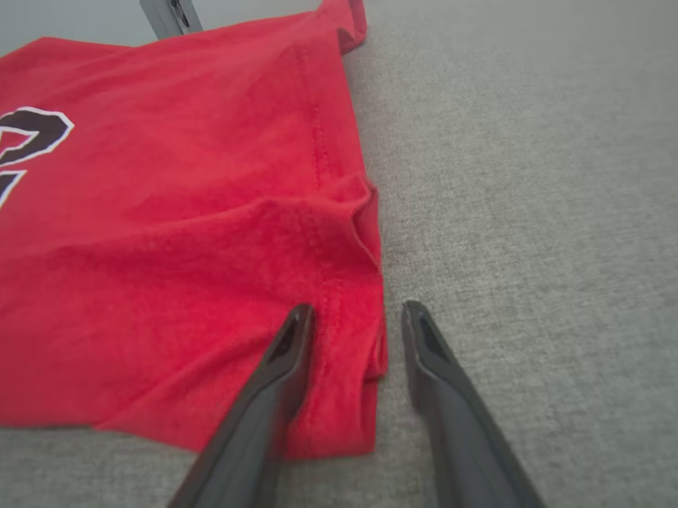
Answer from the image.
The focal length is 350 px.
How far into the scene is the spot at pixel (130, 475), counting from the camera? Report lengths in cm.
The depth is 8.4 centimetres.
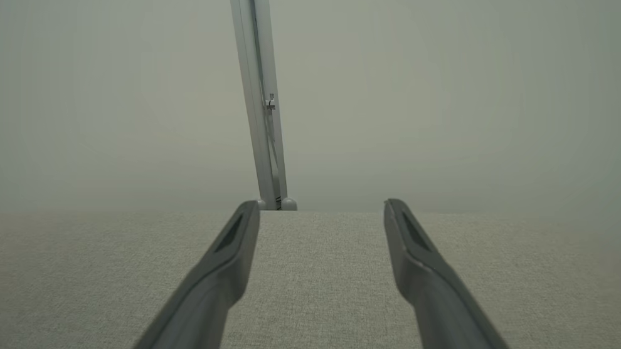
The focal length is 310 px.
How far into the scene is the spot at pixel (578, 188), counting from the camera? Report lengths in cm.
The depth is 65.1 centimetres.
